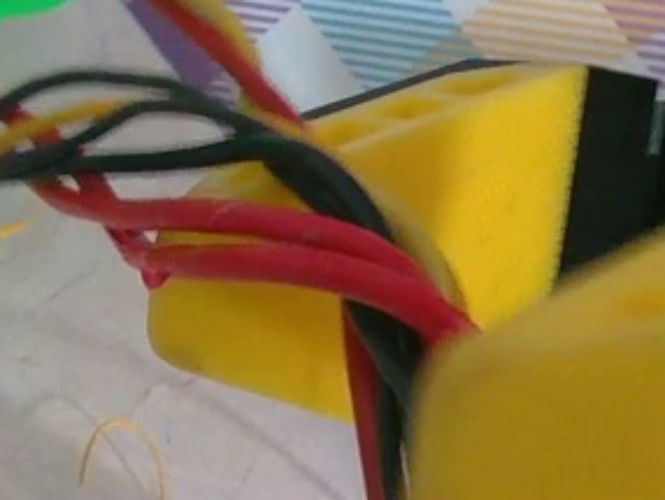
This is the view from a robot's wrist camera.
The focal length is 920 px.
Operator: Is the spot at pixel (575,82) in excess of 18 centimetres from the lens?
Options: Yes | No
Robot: No
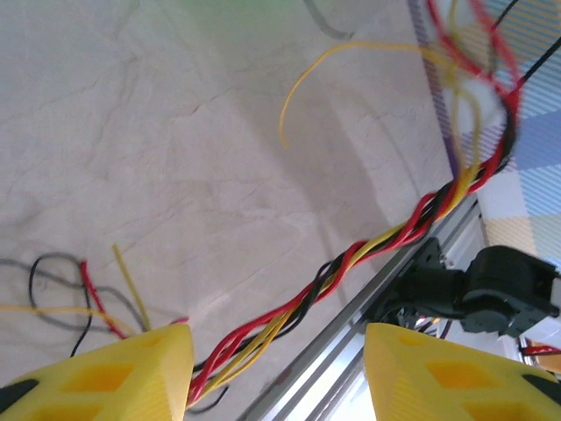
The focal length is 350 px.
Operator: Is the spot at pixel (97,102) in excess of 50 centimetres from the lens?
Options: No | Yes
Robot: No
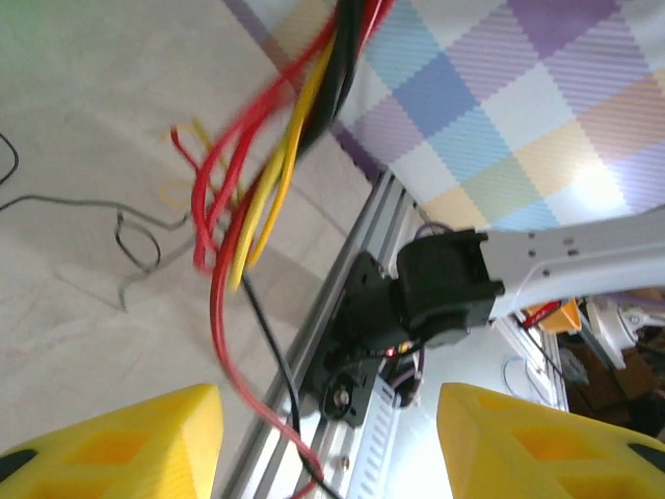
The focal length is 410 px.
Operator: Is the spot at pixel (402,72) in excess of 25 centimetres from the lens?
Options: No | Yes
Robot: Yes
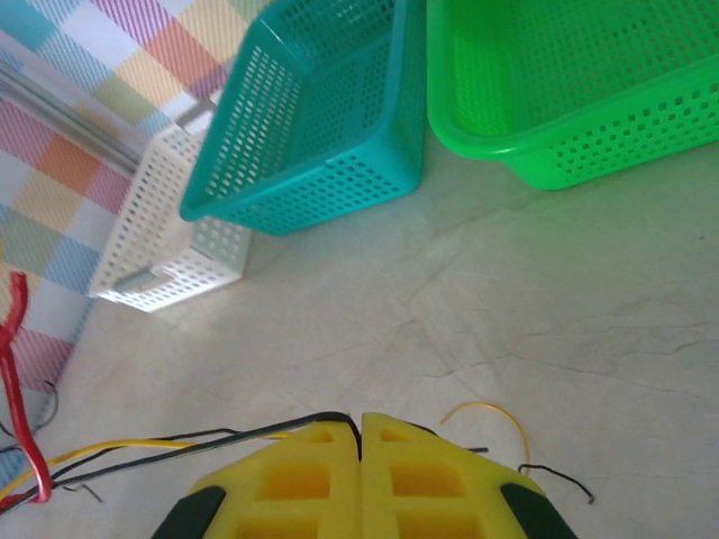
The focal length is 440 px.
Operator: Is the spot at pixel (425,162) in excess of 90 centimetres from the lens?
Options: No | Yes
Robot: No
